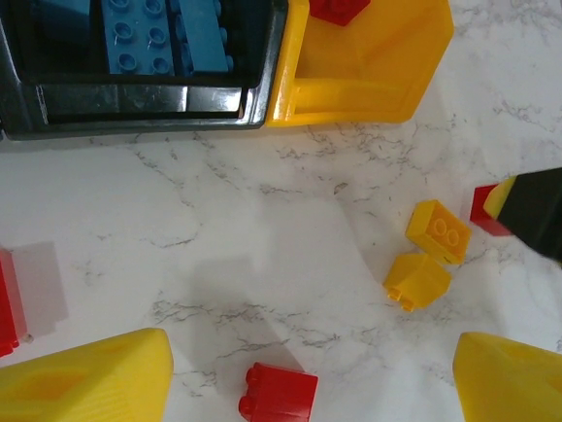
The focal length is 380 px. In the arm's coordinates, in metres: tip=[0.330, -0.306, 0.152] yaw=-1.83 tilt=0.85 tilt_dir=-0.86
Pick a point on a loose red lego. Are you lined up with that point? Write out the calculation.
Loose red lego: pixel (280, 397)
Going straight down, the gripper lands at: (180, 315)
Offset right in the picture ≈ 0.055 m
Offset up in the picture ≈ -0.047 m
Picture right, in the arm's axes = (cos(yaw), sin(yaw)) = (cos(-1.83), sin(-1.83)) = (-0.256, -0.967)
Picture up, in the arm's axes = (-sin(yaw), cos(yaw)) = (0.967, -0.256)
Move = offset right × picture right + offset up × picture up = 0.055 × (-0.256, -0.967) + (-0.047) × (0.967, -0.256) = (-0.060, -0.041) m
Target = tip + move = (0.330, -0.306) + (-0.060, -0.041) = (0.270, -0.347) m
Length of the move = √((-0.060)² + (-0.041)²) = 0.073 m
Lined up (within 0.02 m)? 0.073 ≥ 0.02, so no
